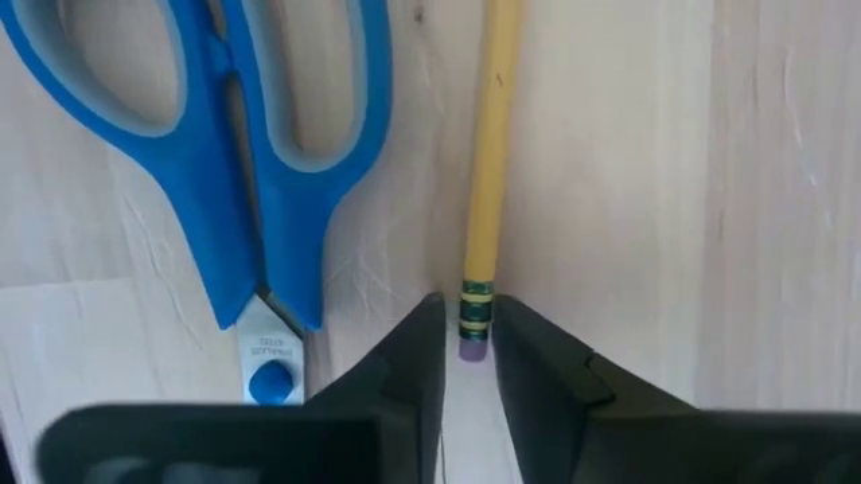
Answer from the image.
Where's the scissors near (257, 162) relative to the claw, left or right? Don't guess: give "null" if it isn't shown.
Left
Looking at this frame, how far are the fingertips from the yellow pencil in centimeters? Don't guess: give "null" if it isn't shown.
3.8 cm
